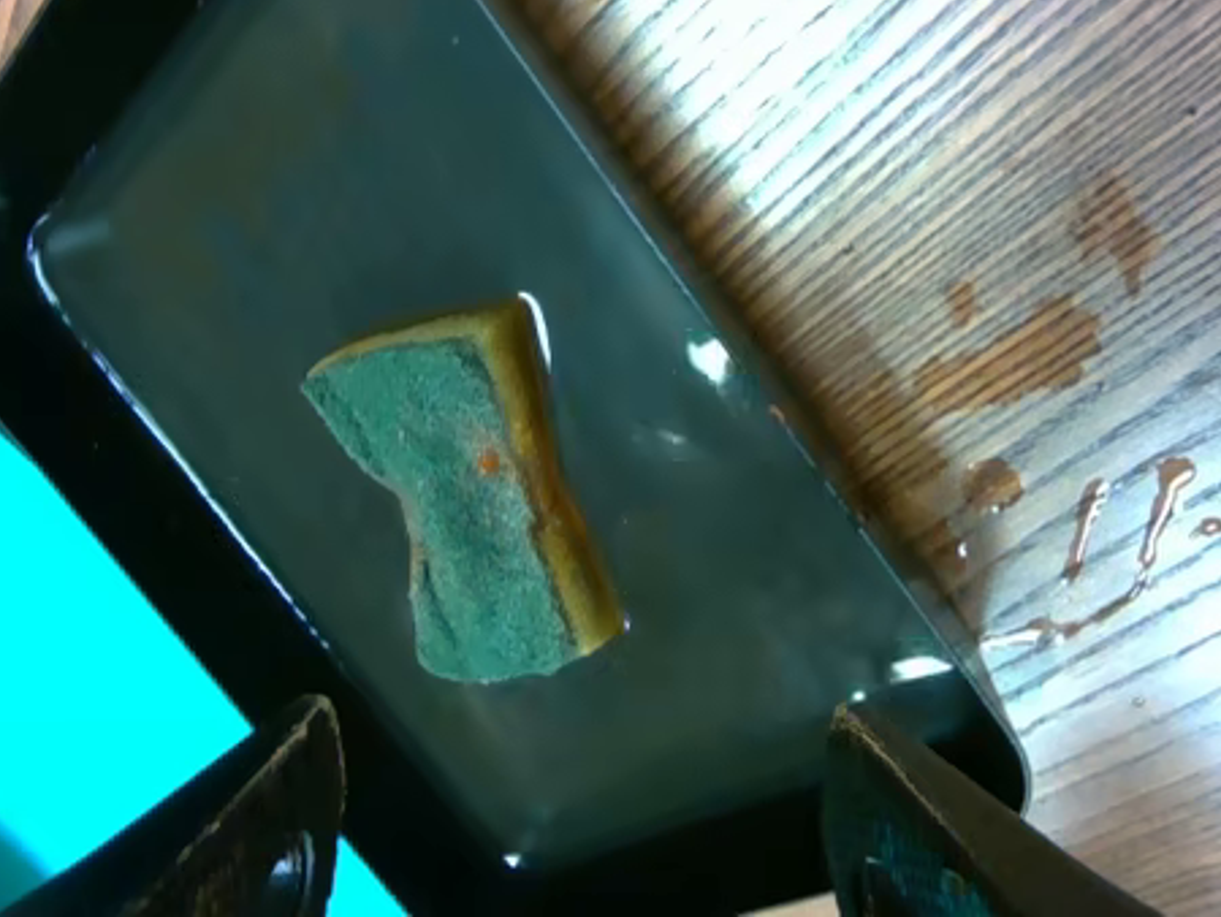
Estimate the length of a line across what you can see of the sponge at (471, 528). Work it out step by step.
True size ≈ 9.4 cm
Endpoints: (409, 328), (518, 678)
Size in the image = sqrt((518 - 409)^2 + (678 - 328)^2) = 367 px
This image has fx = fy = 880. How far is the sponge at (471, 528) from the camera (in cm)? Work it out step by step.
Depth = focal length * true size / size in the image = 880 * 9.4 / 367 = 22.5 cm
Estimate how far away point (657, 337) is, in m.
0.212
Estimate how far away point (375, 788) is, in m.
0.276
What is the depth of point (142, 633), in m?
0.321
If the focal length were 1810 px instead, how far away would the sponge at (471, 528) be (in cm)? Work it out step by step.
Depth = focal length * true size / size in the image = 1810 * 9.4 / 367 = 46.4 cm
